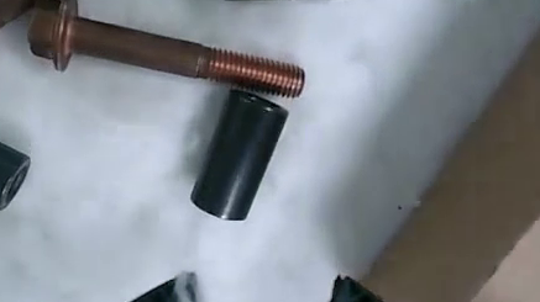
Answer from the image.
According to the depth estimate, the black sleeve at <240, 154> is 15 cm from the camera.
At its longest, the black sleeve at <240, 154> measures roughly 3 cm.
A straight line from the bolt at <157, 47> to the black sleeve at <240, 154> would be 4 cm long.
